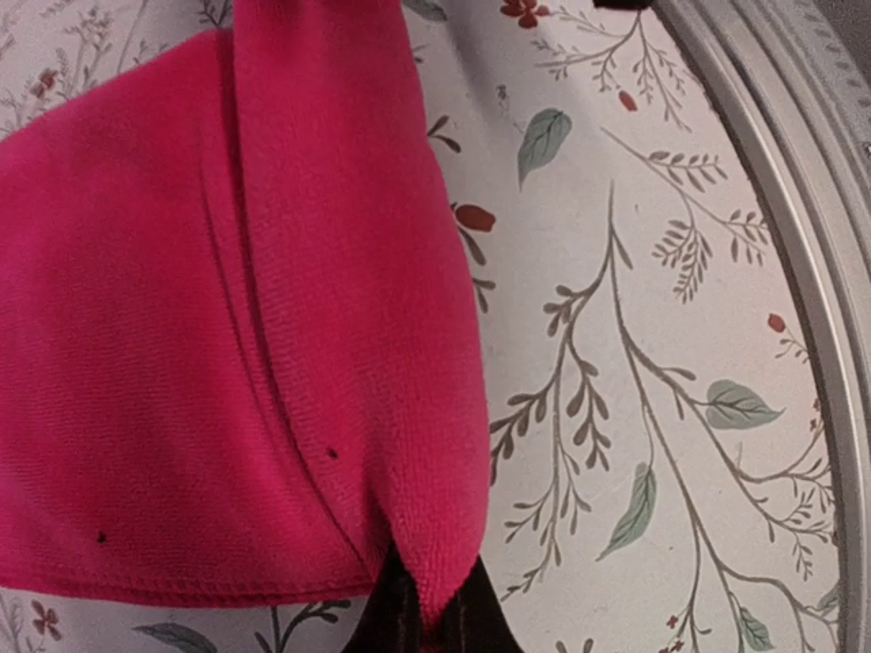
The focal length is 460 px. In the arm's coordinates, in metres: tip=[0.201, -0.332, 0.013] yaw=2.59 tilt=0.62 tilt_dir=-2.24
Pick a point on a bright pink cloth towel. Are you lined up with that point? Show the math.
Bright pink cloth towel: at (242, 377)
Going straight down, the gripper lands at: (433, 554)
Error right in the picture ≈ -0.042 m
Error up in the picture ≈ 0.039 m
Picture right, in the arm's axes = (cos(yaw), sin(yaw)) = (cos(2.59), sin(2.59)) = (-0.852, 0.524)
Picture up, in the arm's axes = (-sin(yaw), cos(yaw)) = (-0.524, -0.852)
Move = error right × picture right + error up × picture up = -0.042 × (-0.852, 0.524) + 0.039 × (-0.524, -0.852) = (0.015, -0.055) m
Target = tip + move = (0.201, -0.332) + (0.015, -0.055) = (0.216, -0.387) m
Length of the move = √(0.015² + (-0.055)²) = 0.057 m
Lined up (within 0.02 m)? 0.057 ≥ 0.02, so no
